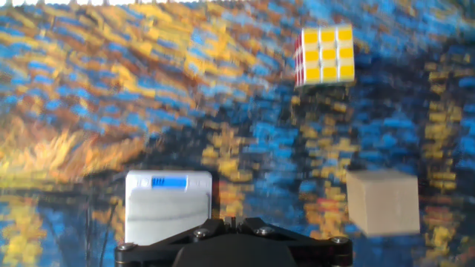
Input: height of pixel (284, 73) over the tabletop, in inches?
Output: 0.0
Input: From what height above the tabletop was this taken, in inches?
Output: 16.6
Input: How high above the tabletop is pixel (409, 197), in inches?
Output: 2.4
